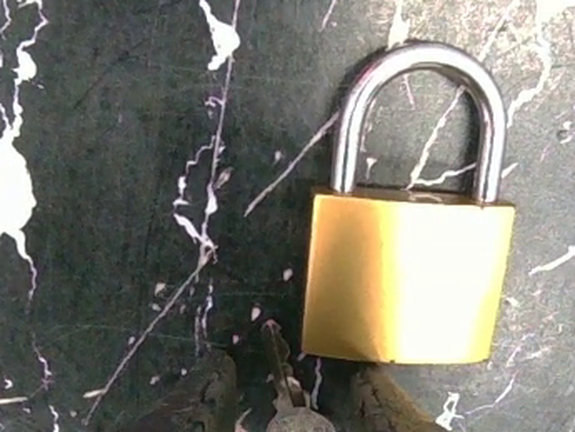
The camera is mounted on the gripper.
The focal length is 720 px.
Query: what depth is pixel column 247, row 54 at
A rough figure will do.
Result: 0.13 m
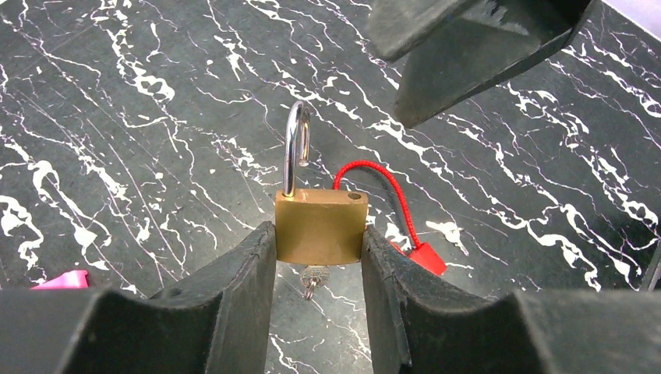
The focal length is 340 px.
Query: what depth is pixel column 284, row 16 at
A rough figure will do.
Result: 0.40 m
